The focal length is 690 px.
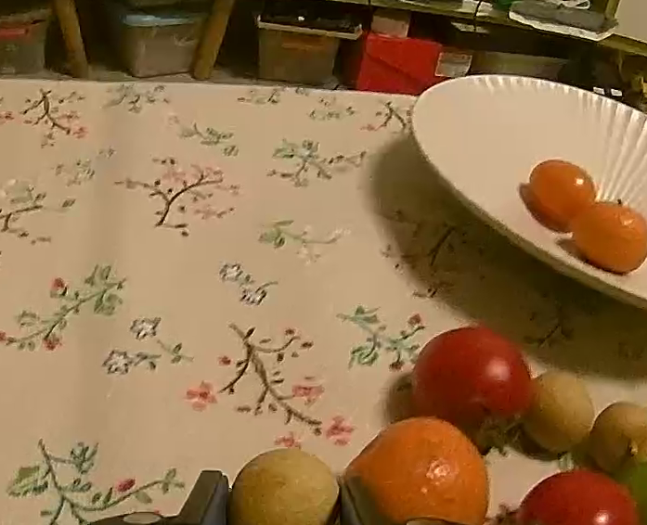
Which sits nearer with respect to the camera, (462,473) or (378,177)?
(462,473)

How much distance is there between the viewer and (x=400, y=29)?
124.0 cm

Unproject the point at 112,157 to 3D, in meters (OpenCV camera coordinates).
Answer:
(-0.101, -0.052, 0.322)

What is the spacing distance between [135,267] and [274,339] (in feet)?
0.204

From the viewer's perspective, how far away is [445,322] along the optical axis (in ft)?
0.877

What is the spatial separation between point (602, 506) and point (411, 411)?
0.249 feet

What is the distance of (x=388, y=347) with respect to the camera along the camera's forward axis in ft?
0.824

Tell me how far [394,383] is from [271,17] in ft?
3.514

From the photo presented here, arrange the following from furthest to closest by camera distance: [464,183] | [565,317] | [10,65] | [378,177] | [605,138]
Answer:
[10,65] → [605,138] → [378,177] → [464,183] → [565,317]

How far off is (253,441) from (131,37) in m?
1.107

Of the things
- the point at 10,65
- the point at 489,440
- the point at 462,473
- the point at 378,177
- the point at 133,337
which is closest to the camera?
the point at 462,473

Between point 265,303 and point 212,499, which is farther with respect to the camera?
point 265,303

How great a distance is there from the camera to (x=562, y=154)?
1.234ft

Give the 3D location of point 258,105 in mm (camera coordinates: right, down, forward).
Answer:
(-36, -90, 389)

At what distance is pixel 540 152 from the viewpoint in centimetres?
37.3

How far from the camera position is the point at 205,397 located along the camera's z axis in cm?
21.7

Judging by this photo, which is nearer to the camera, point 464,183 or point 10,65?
point 464,183

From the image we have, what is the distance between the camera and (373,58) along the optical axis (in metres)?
1.246

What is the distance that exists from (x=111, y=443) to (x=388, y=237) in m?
0.154

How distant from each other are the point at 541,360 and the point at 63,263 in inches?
7.45

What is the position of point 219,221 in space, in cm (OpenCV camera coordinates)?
(-4.4, -1.8, 29.5)

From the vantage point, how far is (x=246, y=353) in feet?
0.775

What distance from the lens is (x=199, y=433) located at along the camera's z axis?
8.06 inches
